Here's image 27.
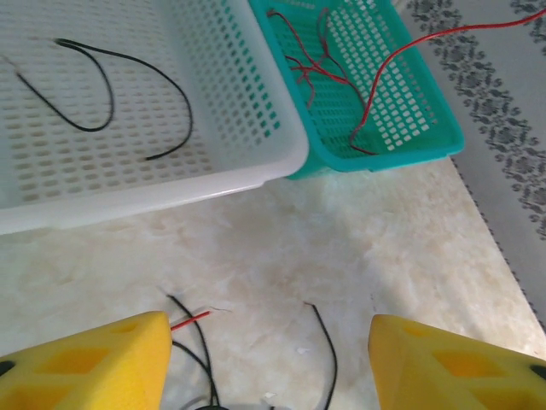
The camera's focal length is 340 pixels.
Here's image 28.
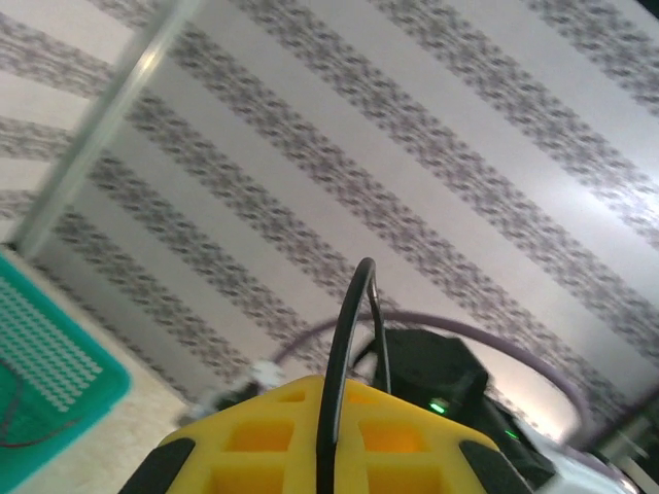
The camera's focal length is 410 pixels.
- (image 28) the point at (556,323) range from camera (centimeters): 67
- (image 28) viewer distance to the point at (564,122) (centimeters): 61
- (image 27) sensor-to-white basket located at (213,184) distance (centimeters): 24
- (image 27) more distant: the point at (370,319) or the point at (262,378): point at (370,319)
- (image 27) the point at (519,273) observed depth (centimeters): 61
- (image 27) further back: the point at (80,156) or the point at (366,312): point at (366,312)
